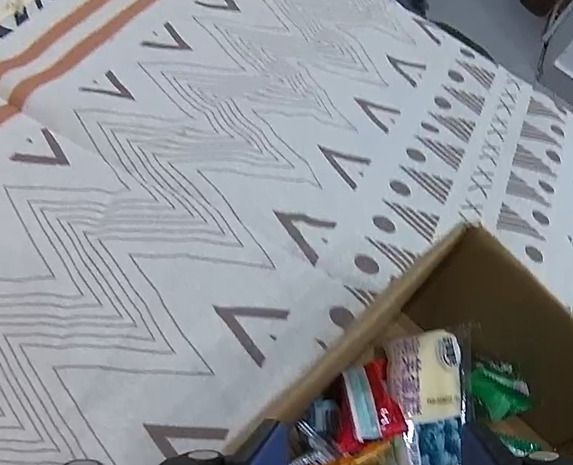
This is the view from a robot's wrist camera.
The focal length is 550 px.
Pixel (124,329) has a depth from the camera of 30 centimeters.
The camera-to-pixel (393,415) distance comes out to 25 centimeters.
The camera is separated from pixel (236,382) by 30 centimeters.
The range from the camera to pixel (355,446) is 24 centimeters.
